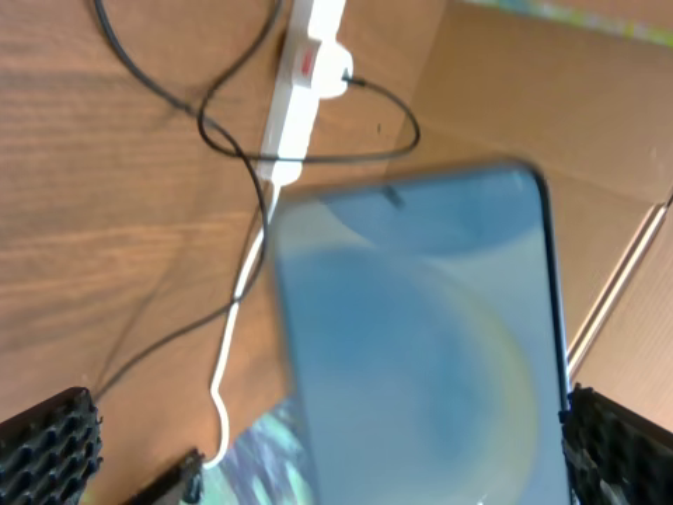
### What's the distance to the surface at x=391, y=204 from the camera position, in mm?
122

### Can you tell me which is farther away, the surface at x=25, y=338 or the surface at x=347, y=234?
surface at x=25, y=338

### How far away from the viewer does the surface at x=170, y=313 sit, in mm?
458

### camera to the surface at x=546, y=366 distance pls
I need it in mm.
121

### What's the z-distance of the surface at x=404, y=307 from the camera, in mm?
125

